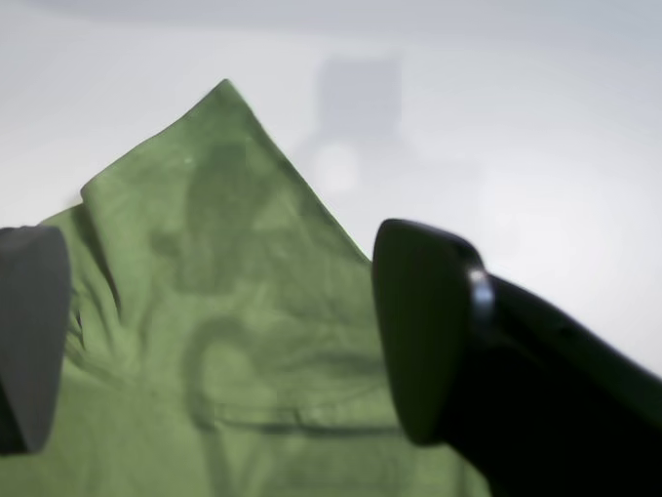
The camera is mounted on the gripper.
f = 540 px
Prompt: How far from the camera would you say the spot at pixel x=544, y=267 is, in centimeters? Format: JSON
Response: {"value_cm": 31.4}

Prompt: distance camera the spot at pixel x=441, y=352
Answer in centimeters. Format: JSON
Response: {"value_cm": 8.8}

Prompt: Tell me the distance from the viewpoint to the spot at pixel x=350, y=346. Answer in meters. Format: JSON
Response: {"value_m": 0.294}

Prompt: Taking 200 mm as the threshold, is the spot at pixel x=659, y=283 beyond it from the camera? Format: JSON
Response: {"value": true}

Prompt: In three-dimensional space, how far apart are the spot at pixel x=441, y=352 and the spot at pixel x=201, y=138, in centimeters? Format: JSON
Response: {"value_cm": 24.4}

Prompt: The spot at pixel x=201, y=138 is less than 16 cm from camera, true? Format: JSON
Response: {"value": false}

